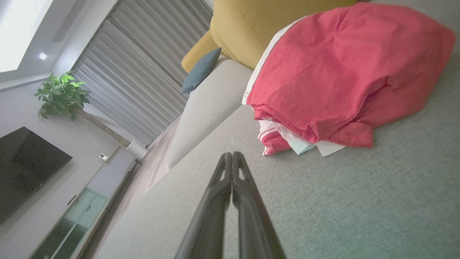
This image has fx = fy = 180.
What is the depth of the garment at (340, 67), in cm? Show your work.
Actual size ≈ 17.2 cm
Endpoints: (278, 38), (423, 105)
Size in the image = √((423 − 278)² + (105 − 38)²) = 160 px
Distance from the camera = focal length × actual size ÷ size in the image = 180 × 17.2 ÷ 160 = 19.4 cm
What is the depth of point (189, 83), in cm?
172.3
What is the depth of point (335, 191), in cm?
15.7
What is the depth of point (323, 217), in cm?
15.2
